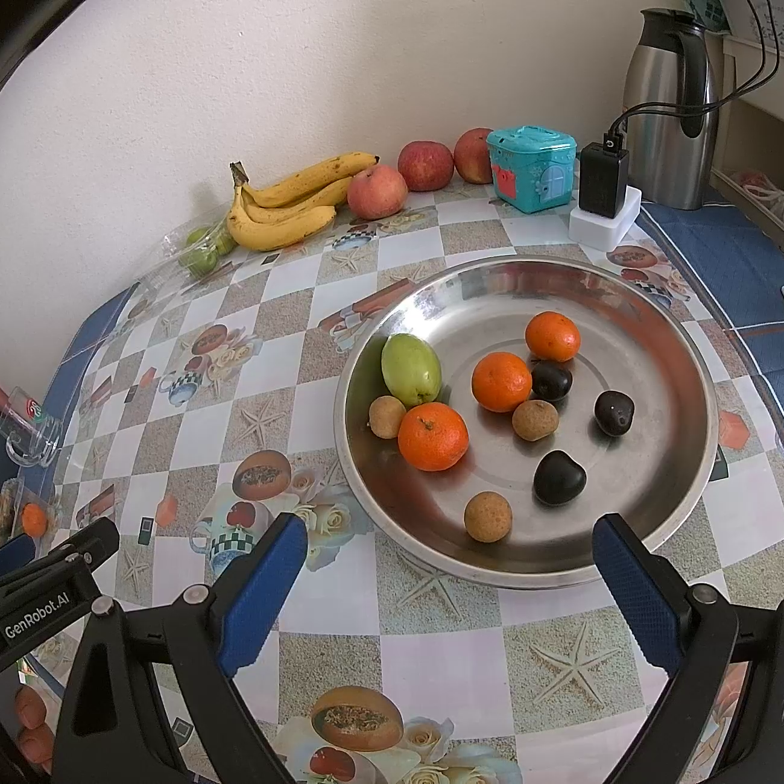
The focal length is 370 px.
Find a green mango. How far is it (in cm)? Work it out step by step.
Location: (411, 368)
Endpoints: (383, 378), (438, 359)
Size in the image = sqrt((438 - 383)**2 + (378 - 359)**2) = 58 px
Actual size ~ 3.6 cm
Distance from the camera = focal length * actual size / size in the image = 370 * 3.6 / 58 = 23.0 cm
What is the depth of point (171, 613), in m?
0.06
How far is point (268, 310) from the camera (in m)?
0.34
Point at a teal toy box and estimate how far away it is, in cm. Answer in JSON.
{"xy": [531, 169], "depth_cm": 30.6}
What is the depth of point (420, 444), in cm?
19.9
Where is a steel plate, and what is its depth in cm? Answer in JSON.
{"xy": [678, 483], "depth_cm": 17.0}
